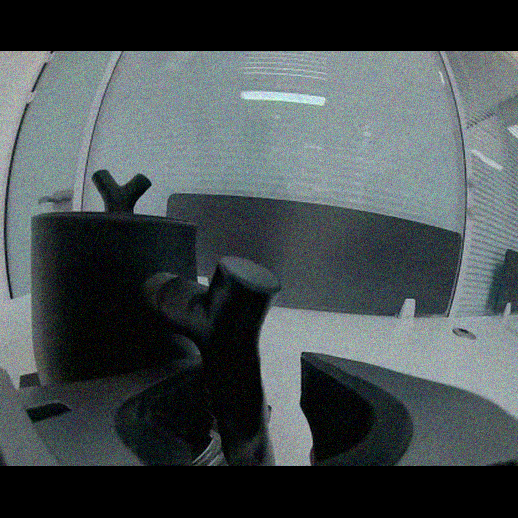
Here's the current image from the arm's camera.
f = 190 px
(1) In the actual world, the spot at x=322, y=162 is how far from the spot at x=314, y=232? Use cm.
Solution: 17.8 cm.
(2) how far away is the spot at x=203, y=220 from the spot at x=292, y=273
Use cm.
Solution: 24.2 cm.
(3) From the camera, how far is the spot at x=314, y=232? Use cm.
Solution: 40.6 cm.
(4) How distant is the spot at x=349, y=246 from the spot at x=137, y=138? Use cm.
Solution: 66.1 cm.
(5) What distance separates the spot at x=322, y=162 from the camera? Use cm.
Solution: 41.7 cm.
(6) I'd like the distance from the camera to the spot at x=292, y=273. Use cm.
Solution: 42.4 cm.
